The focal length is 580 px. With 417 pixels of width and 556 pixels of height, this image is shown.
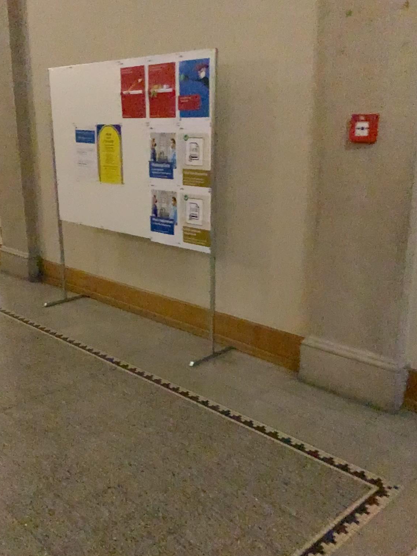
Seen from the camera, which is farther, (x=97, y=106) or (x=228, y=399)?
(x=97, y=106)

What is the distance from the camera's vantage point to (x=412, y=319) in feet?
10.4

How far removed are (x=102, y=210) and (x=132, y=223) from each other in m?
0.39

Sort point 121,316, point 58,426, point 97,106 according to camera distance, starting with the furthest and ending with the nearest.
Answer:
point 121,316 > point 97,106 > point 58,426

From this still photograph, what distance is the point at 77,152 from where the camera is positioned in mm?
4580

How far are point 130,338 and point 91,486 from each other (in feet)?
5.88

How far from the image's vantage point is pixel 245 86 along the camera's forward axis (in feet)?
12.0

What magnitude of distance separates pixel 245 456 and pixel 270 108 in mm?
2051

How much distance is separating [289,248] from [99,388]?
4.71 feet

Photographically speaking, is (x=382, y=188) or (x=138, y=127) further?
(x=138, y=127)

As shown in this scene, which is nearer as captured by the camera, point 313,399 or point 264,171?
point 313,399

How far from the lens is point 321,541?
2.17 meters

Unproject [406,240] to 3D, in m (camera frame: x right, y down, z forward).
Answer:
(1.03, -0.20, 3.07)

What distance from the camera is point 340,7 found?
9.82 ft

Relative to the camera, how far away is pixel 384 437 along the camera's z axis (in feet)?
9.53

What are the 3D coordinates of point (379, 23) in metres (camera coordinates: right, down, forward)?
(0.83, -1.24, 2.88)

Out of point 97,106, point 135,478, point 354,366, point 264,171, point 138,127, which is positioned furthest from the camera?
point 97,106

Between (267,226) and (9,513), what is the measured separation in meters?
2.27

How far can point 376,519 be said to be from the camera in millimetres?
2309

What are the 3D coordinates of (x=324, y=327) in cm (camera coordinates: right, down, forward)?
(68, 29, 341)

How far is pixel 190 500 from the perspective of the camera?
7.89ft

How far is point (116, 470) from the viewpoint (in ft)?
8.54

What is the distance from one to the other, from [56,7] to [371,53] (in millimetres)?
3138
